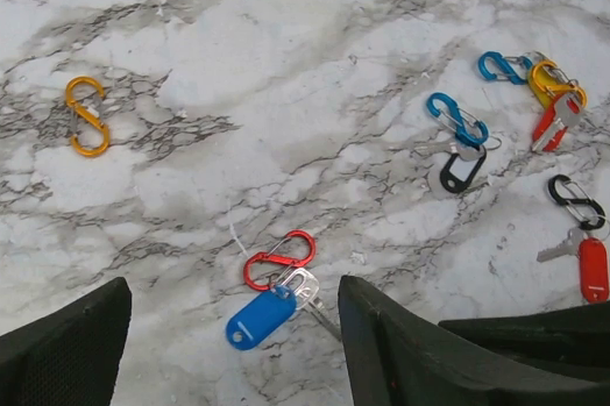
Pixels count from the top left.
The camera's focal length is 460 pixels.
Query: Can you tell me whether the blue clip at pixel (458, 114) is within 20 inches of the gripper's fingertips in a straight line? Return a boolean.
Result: true
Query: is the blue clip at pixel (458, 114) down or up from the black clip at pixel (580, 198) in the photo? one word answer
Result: up
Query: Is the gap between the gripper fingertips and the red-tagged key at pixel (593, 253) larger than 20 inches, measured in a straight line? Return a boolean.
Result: false
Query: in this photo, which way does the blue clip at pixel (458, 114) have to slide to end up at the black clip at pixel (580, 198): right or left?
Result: right
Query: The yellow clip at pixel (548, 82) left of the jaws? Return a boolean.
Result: false
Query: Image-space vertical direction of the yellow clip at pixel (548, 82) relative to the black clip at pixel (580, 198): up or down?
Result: up
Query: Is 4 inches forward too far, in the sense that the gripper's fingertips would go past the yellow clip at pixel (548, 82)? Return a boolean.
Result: false
